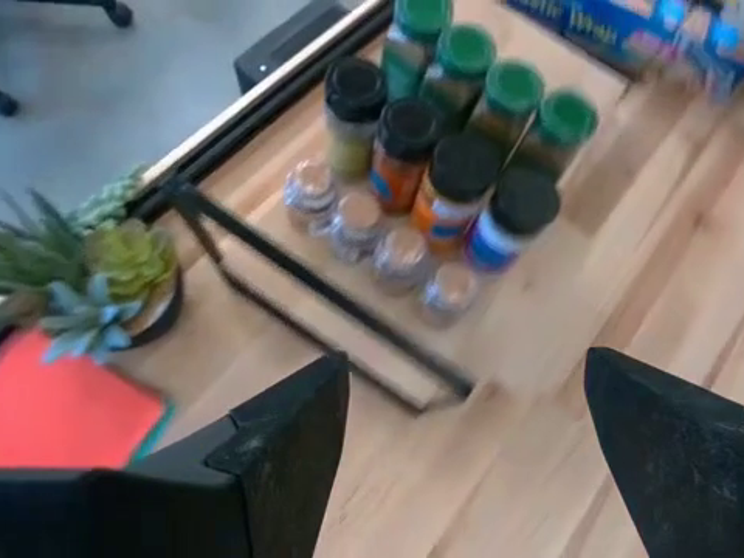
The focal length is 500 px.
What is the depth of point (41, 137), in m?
1.271
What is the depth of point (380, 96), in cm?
34.2
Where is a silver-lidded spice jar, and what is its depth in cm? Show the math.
Position in the image: (402, 262)
Edge pixels: (372, 260), (428, 260)
Apparent size = 428 - 372 = 56 px
True size ≈ 4.0 cm
Depth = focal length × true size / apparent size = 500 × 4.0 / 56 = 35.7 cm
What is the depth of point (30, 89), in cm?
130.7
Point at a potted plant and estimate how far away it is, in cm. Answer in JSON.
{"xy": [84, 278], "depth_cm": 34.1}
